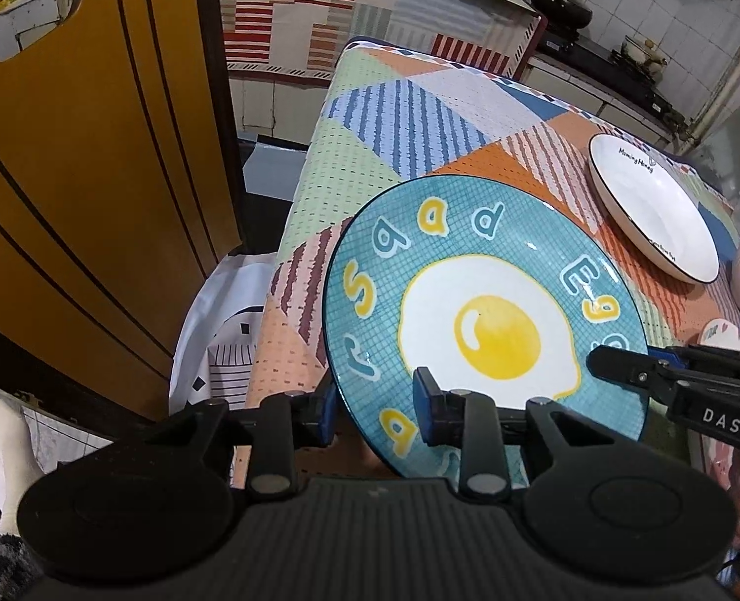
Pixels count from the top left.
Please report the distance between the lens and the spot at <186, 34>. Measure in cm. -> 24.9cm
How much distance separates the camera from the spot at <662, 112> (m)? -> 0.960m
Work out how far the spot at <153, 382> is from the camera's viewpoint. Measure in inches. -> 13.7in
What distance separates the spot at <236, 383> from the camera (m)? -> 0.414m
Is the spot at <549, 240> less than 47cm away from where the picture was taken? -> Yes
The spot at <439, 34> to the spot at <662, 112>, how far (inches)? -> 37.5in
